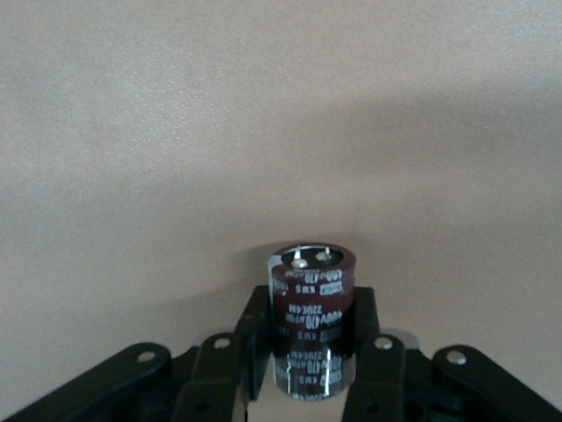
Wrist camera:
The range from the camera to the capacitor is 12.7cm.
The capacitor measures 2.6cm across.
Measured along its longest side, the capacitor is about 4.9cm.
